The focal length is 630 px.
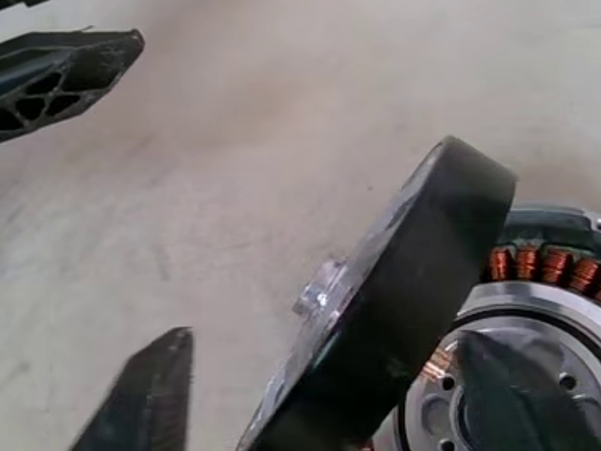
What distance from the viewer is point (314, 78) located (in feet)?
0.690

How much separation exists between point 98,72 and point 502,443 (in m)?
0.138

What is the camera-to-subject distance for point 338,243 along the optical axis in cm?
19.2

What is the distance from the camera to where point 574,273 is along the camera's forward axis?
0.136 meters

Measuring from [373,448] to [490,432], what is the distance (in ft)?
0.177

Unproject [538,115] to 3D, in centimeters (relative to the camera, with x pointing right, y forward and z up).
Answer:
(6.0, 16.8, 2.8)

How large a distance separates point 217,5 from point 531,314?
177mm

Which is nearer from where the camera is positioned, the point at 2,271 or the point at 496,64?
the point at 496,64

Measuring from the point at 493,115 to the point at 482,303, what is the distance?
0.059 meters

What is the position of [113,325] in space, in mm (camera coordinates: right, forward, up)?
(-69, 225, -37)

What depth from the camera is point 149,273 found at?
226mm

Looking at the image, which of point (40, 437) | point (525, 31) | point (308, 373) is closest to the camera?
point (308, 373)

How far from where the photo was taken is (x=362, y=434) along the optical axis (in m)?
0.093

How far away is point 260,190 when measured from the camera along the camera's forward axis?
21.3cm

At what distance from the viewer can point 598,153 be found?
0.514ft

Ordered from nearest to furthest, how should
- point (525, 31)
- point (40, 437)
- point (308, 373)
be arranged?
point (308, 373) < point (525, 31) < point (40, 437)

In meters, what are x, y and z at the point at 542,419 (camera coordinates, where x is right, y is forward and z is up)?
(0.030, 0.079, -0.024)

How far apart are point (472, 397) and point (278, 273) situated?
0.108 meters

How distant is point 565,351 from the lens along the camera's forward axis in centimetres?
12.8

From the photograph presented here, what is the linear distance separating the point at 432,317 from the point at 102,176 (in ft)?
0.647

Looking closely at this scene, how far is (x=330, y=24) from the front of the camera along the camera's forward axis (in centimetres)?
21.6

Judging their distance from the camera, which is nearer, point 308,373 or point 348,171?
point 308,373
